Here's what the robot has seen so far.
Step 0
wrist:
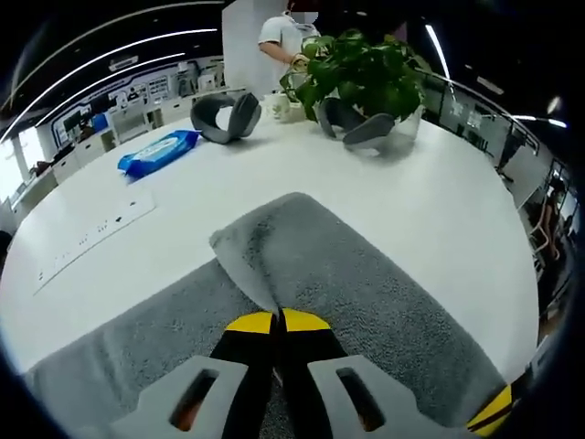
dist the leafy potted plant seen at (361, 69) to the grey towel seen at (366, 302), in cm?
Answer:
roughly 42 centimeters
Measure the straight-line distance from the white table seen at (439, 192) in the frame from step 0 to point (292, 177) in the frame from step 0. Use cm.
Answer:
roughly 25 centimeters
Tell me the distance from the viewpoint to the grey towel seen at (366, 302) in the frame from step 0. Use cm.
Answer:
roughly 11 centimeters
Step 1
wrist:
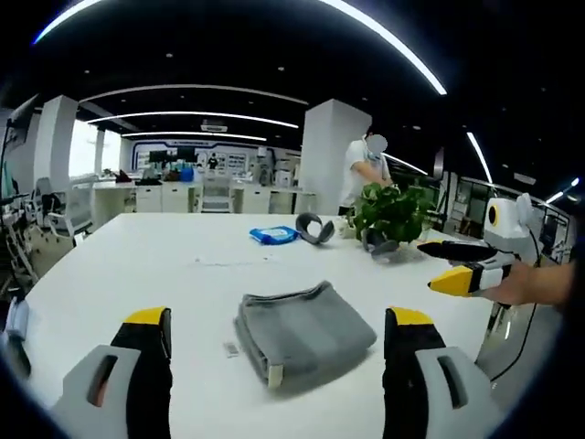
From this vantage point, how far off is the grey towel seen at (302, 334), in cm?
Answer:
roughly 25 centimeters
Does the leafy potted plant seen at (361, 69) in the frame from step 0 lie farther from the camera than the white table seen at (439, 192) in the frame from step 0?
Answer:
yes
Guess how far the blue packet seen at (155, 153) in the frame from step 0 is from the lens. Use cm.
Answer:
roughly 29 centimeters
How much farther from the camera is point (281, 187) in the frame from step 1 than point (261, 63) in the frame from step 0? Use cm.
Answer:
130 centimeters
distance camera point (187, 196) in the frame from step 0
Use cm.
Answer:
roughly 22 centimeters
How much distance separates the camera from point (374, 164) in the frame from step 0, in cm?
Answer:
roughly 29 centimeters
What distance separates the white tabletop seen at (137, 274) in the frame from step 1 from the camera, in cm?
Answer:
roughly 36 centimeters
